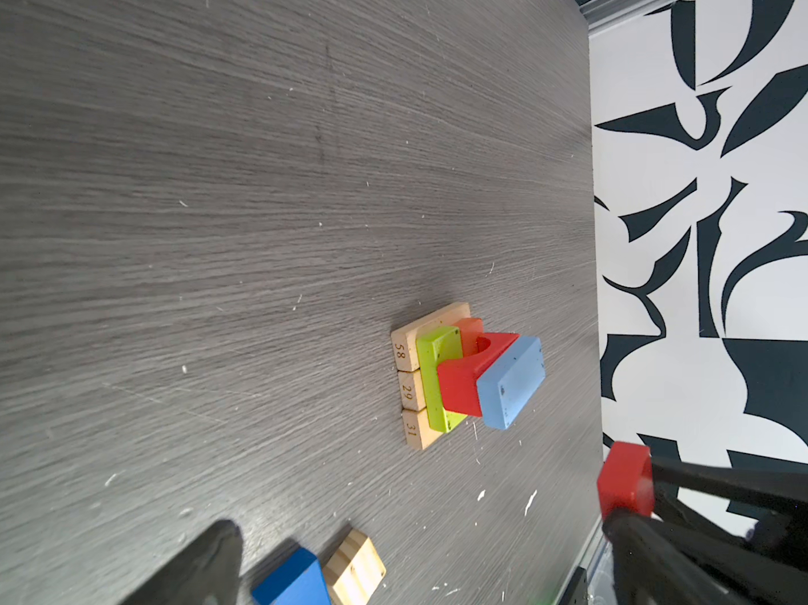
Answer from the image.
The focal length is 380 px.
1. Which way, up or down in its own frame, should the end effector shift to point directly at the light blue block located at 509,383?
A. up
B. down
B. down
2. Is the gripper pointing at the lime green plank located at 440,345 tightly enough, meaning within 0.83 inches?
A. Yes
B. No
B. No
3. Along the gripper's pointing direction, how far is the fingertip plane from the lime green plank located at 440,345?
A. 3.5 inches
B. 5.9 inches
B. 5.9 inches
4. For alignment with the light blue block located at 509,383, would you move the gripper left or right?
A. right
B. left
A. right
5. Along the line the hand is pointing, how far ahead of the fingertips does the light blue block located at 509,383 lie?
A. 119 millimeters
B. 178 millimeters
A. 119 millimeters
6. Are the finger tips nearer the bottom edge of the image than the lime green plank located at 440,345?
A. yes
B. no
A. yes
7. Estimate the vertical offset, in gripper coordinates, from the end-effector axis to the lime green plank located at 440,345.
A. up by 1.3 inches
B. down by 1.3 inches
B. down by 1.3 inches
